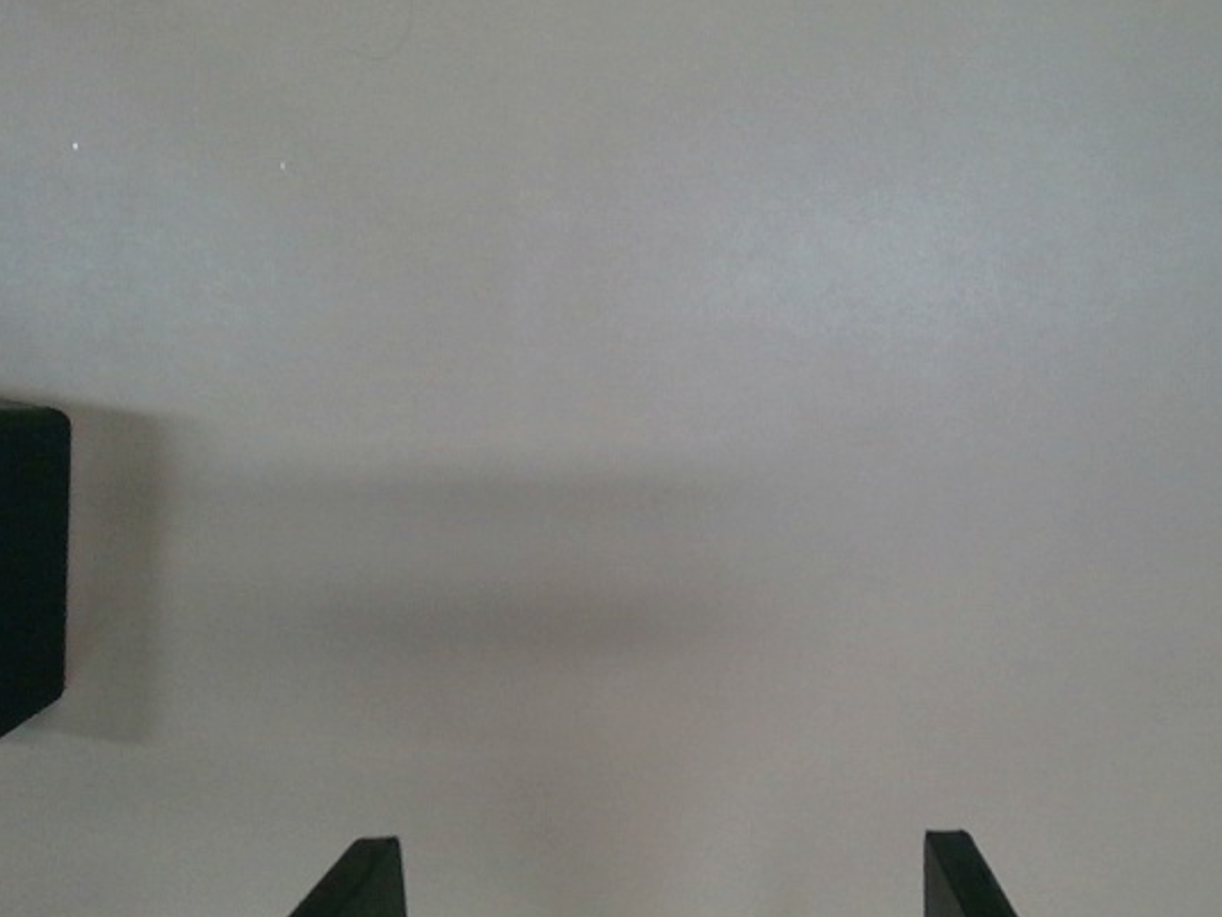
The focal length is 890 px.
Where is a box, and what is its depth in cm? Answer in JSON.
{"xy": [23, 557], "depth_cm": 58.3}
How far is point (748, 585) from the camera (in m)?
0.637
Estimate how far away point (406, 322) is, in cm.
60.5
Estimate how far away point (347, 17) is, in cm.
56.7
